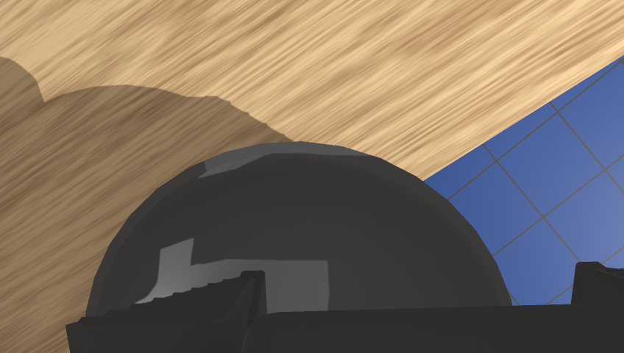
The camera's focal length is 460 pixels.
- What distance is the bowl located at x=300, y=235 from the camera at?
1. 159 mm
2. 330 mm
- 1
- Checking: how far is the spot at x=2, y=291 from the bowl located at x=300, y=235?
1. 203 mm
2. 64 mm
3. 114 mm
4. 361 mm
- 3
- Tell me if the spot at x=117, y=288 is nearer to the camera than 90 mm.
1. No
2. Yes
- 1
